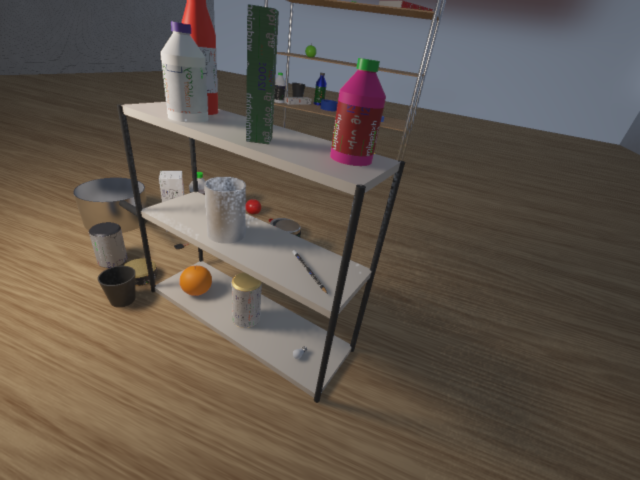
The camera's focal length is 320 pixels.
Input: Distance from camera: which is greater, the can at (x=108, y=244) or the mug at (x=225, y=209)?
Output: can
Input: How far off is the bottle at (x=358, y=116) from whoever took this picture, in centimetres? Just the number.
Output: 44.4
Input: Camera-to-pixel (x=20, y=321) range, in centimetres? Just the number.
Output: 71.8
